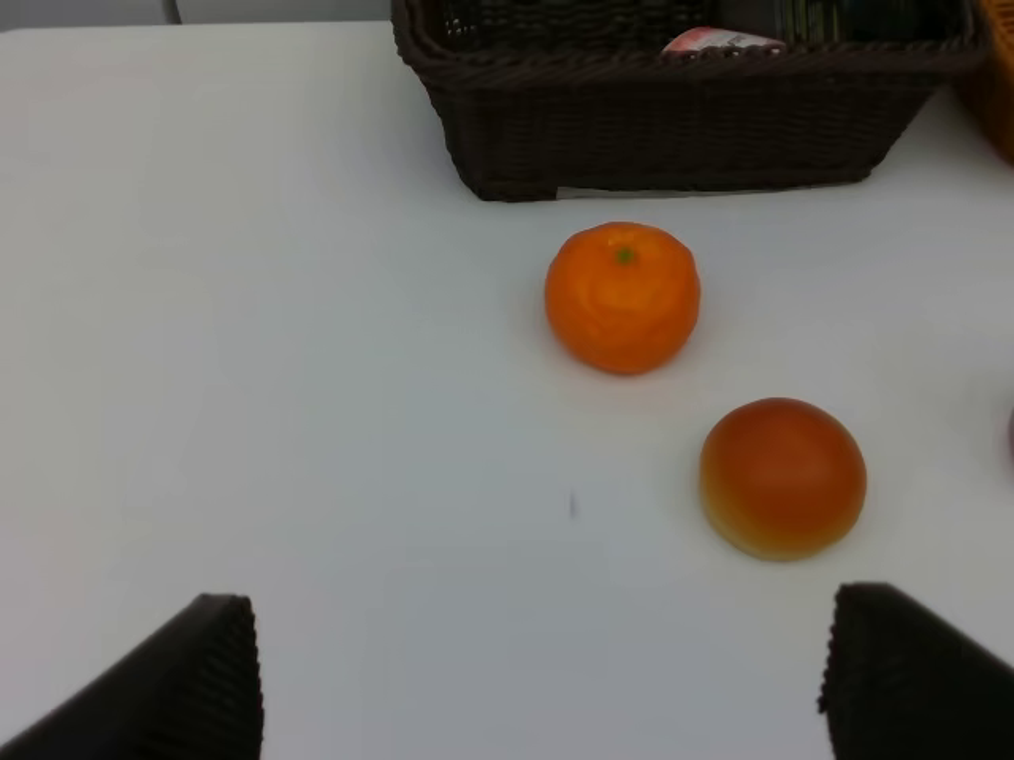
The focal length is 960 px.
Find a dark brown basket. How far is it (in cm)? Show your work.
Position in the image: (683, 136)
Endpoints: (431, 101), (926, 101)
Size in pixels = 926 - 431 = 495 px
Real size ≈ 23.2 cm
Distance from the camera = focal length × real size / size in pixels = 960 × 23.2 / 495 = 45.0 cm
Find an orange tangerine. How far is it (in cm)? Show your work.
Position in the image: (620, 298)
Endpoints: (545, 298), (699, 298)
Size in pixels = 699 - 545 = 154 px
Real size ≈ 6.8 cm
Distance from the camera = focal length × real size / size in pixels = 960 × 6.8 / 154 = 42.4 cm
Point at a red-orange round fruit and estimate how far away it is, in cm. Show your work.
Position in the image: (781, 478)
Endpoints: (699, 478), (865, 478)
Size in pixels = 865 - 699 = 166 px
Real size ≈ 6.1 cm
Distance from the camera = focal length × real size / size in pixels = 960 × 6.1 / 166 = 35.3 cm
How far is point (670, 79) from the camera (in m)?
0.431
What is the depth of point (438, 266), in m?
0.474
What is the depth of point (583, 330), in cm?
41.8
